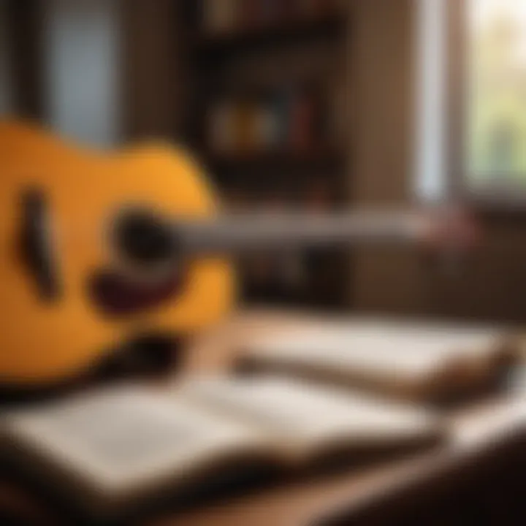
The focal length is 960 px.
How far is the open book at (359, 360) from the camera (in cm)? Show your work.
Endpoints: (240, 350), (512, 366)
True span ≈ 22.7 cm
Apparent span = sqrt((512 - 240)^2 + (366 - 350)^2) = 272 px
Distance from the camera = focal length * true span / apparent span = 960 * 22.7 / 272 = 80.1 cm
